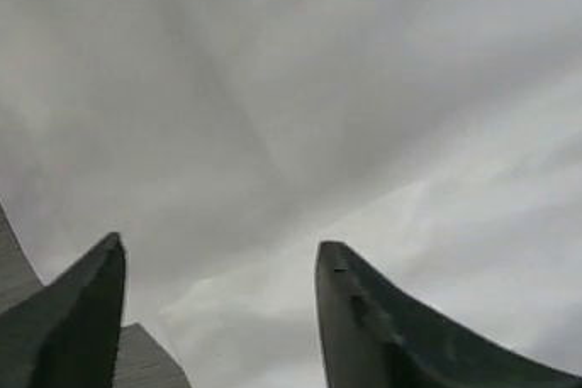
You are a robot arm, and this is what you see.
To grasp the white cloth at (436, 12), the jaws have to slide right.
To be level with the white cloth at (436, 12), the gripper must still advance 5.4 centimeters.
